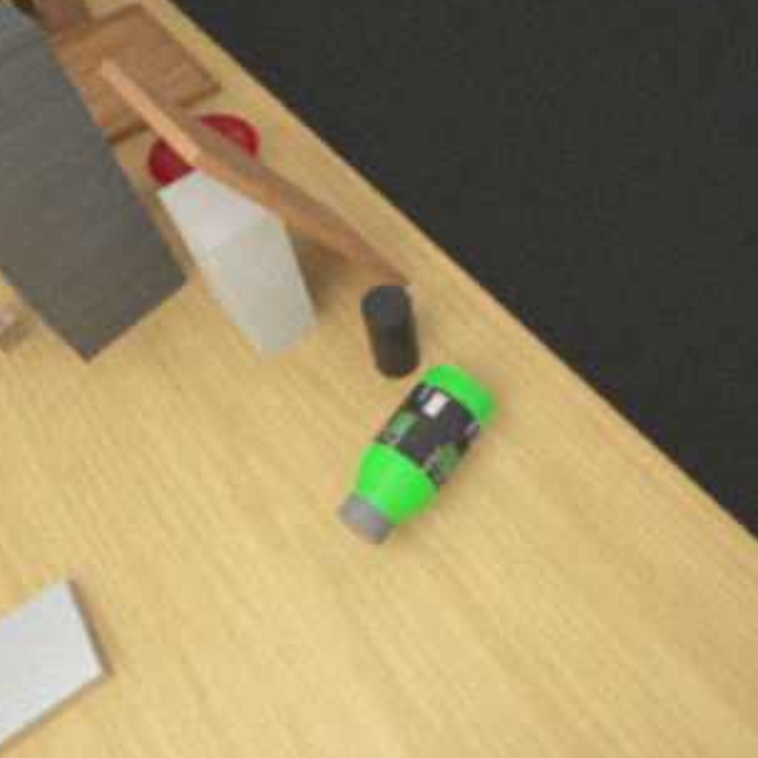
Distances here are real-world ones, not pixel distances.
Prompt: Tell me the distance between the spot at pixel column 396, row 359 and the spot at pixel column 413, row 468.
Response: ~8.2 cm

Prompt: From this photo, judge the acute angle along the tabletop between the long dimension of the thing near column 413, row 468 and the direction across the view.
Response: ~53 degrees

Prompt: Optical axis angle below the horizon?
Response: ~59 degrees

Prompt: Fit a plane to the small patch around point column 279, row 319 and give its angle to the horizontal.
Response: ~90 degrees

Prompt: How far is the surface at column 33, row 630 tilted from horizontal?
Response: ~0 degrees

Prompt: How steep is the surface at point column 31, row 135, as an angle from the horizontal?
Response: ~90 degrees

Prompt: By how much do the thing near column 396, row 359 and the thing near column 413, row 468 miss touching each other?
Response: ~1.8 cm

